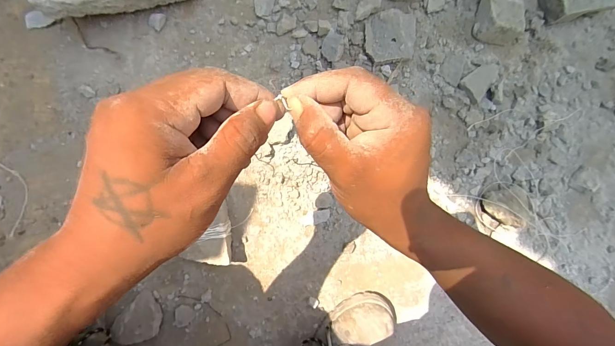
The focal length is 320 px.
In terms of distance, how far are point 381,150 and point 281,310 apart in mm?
437

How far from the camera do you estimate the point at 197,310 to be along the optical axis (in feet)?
1.67

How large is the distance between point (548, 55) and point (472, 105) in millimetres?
203

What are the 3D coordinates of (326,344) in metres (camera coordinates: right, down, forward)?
(0.028, 0.261, 0.486)

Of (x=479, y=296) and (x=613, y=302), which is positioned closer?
(x=479, y=296)

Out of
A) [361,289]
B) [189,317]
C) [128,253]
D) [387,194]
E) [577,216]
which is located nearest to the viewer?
[128,253]

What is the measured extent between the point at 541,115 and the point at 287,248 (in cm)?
53.5

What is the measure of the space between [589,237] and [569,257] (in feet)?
0.22

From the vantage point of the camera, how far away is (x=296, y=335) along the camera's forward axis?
1.765 ft

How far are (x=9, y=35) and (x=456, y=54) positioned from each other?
2.323 feet

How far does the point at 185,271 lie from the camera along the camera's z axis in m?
0.50

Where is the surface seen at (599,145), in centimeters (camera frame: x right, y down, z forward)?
(58.1, -5.5, 62.6)

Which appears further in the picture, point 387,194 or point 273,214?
point 273,214

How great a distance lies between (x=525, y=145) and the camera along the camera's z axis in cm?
60.8

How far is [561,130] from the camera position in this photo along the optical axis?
0.61m

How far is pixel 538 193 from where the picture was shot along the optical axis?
23.18 inches

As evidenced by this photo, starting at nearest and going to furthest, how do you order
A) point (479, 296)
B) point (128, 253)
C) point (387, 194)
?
point (128, 253), point (387, 194), point (479, 296)

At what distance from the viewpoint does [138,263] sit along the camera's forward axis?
142 mm

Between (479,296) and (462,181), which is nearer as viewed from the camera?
(479,296)

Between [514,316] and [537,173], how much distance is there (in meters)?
0.50

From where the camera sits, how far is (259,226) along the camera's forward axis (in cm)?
51.7

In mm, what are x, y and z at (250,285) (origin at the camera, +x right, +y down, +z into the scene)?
(-93, 185, 522)

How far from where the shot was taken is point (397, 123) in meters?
0.17
